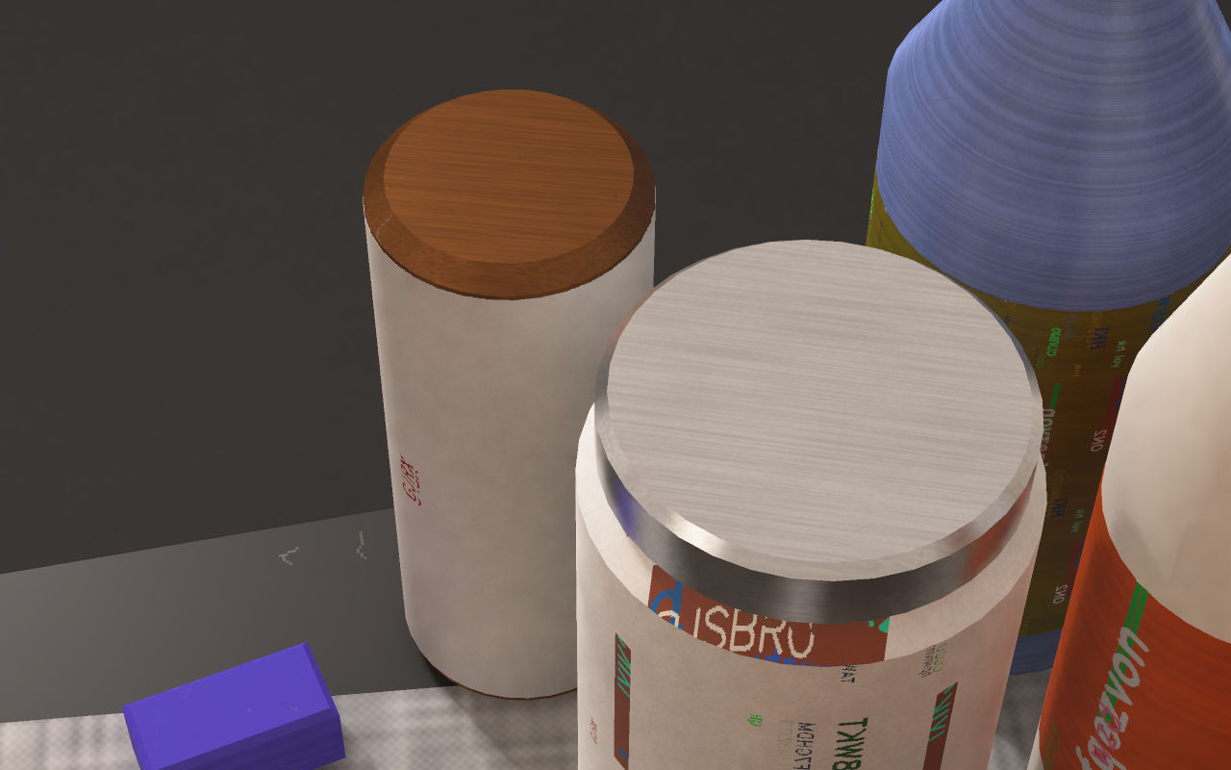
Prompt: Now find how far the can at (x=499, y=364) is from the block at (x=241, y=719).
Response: I'd say 10.9 cm.

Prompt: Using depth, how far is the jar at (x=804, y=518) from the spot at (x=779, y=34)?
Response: Straight line: 125.6 cm.

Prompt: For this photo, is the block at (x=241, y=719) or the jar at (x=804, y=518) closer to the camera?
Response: The jar.

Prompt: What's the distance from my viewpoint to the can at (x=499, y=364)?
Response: I'd estimate 42.6 cm.

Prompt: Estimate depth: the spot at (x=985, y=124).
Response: The depth is 41.6 cm.

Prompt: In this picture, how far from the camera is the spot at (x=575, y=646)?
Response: I'd estimate 49.7 cm.

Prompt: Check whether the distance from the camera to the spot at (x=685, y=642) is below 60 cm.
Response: yes

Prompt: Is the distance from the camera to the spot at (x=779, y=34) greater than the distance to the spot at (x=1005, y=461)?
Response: yes

